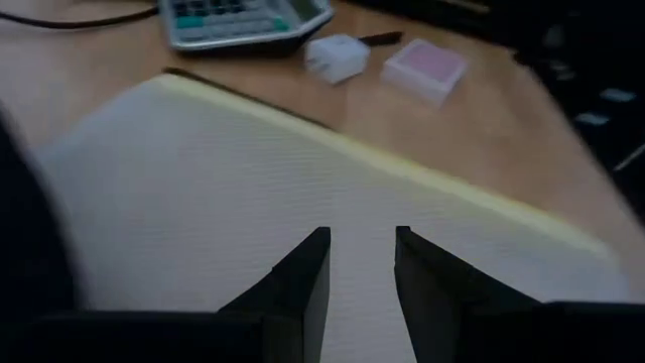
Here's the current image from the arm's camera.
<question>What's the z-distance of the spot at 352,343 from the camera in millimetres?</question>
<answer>around 152 millimetres</answer>
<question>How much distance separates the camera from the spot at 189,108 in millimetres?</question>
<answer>around 231 millimetres</answer>
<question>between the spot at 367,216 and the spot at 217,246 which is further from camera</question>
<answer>the spot at 367,216</answer>
